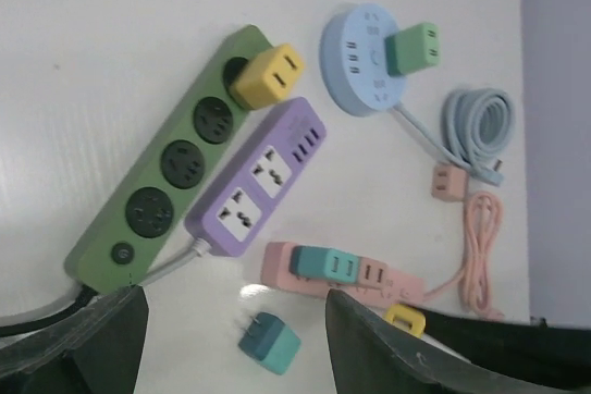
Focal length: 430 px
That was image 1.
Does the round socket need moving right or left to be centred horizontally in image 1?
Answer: Right.
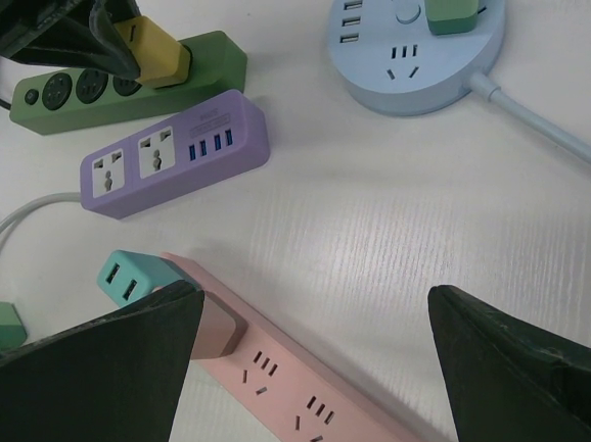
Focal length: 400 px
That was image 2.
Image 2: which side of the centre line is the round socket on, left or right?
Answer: Left.
